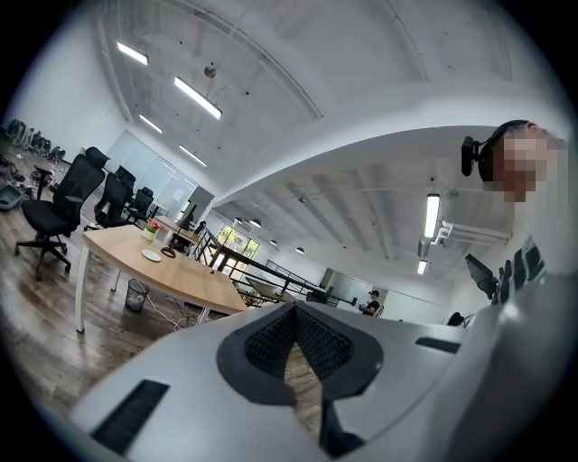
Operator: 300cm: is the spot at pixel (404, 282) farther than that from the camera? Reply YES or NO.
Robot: YES
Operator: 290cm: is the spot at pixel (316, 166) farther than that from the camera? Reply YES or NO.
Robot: NO
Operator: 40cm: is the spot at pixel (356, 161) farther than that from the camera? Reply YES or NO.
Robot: YES
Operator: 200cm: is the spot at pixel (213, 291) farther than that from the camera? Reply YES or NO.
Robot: NO
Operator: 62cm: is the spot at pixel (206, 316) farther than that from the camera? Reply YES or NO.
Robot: YES
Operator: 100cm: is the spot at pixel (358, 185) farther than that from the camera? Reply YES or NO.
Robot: YES
